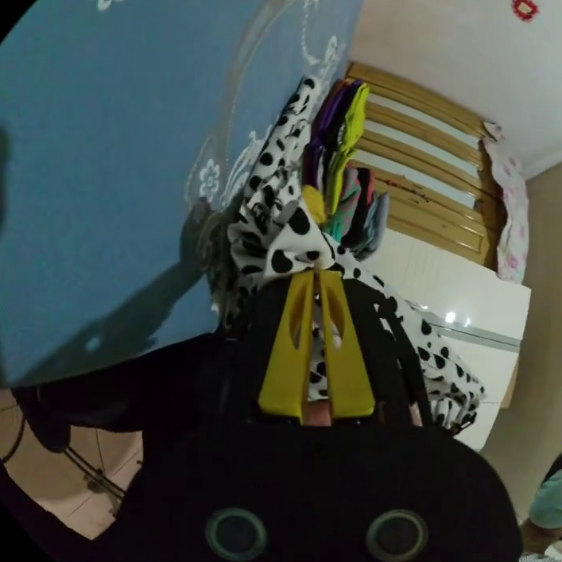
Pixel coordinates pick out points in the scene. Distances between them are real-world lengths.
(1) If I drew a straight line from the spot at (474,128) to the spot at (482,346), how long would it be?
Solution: Somewhere around 222.1 cm.
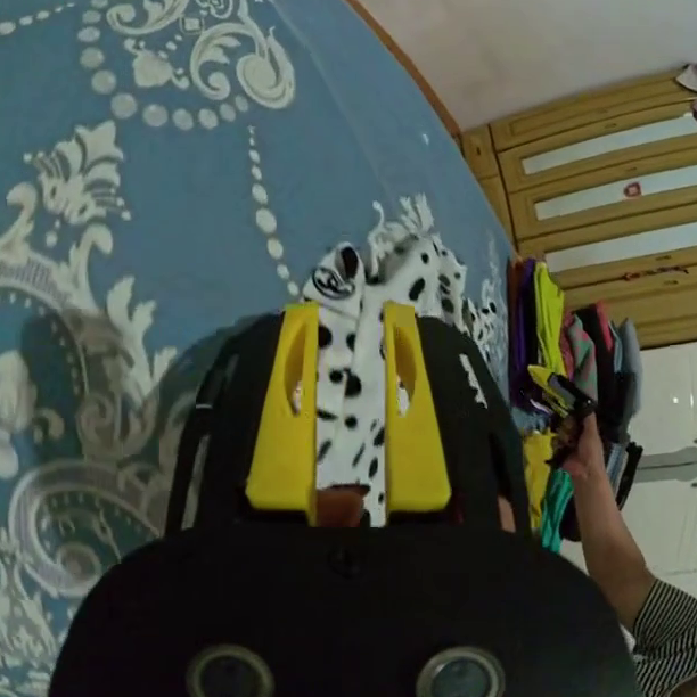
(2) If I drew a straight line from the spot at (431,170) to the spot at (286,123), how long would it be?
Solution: Somewhere around 31.8 cm.
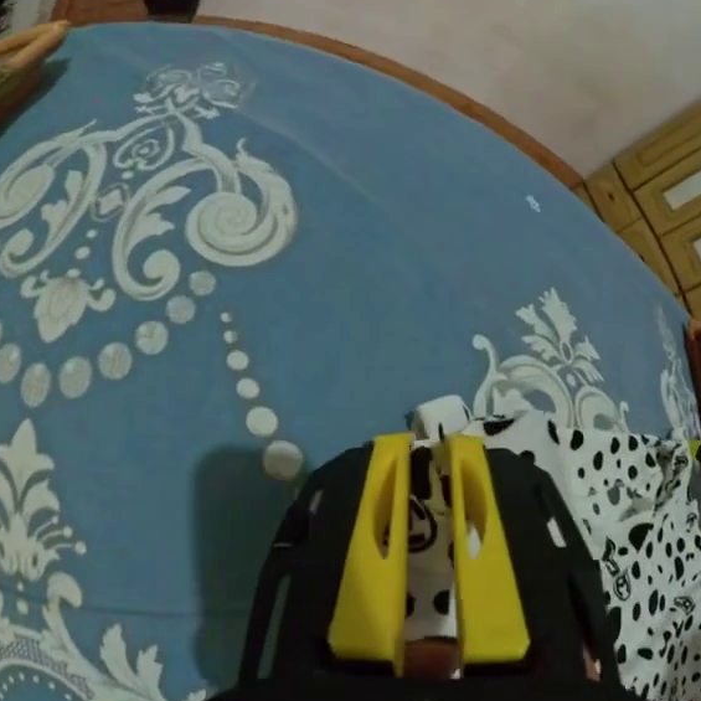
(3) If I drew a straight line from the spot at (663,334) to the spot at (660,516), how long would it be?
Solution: Somewhere around 38.2 cm.
